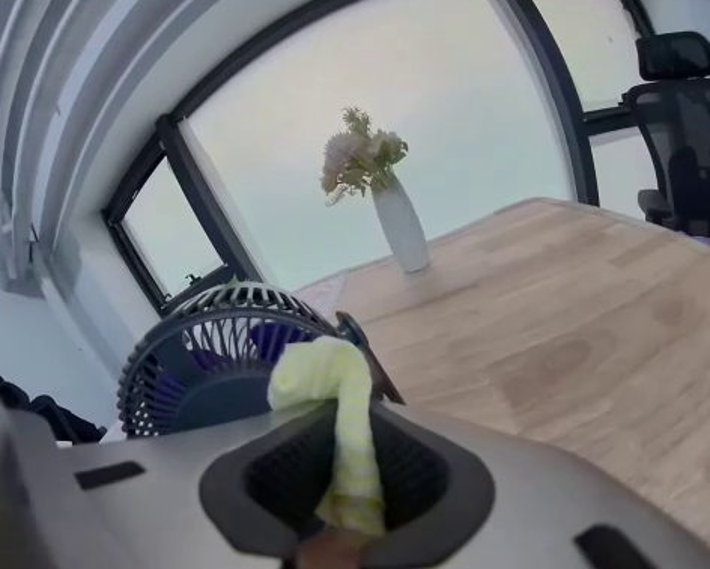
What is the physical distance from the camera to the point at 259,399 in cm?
10.3

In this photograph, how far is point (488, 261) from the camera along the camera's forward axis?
365mm

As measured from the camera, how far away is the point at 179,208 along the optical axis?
42.23 inches

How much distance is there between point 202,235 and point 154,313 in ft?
2.532

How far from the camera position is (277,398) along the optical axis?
0.322 feet

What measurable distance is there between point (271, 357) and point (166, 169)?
4.881 feet

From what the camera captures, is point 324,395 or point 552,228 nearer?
point 324,395

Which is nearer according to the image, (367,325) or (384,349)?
(384,349)

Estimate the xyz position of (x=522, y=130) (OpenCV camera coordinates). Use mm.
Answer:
(706, -655, 722)

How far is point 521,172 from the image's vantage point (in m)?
0.799

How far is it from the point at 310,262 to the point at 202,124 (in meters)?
0.929

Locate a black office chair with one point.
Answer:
(689, 101)

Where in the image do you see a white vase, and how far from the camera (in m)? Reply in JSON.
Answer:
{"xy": [402, 229], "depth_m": 0.423}

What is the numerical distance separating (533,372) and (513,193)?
990 mm

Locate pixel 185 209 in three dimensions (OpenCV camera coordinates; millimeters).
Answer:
(-951, -424, 1075)

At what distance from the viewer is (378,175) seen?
1.273 feet

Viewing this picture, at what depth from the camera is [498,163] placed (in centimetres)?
80.4

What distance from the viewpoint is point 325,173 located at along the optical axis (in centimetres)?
42.3

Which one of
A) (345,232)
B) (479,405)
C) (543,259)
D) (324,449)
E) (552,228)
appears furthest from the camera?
(345,232)
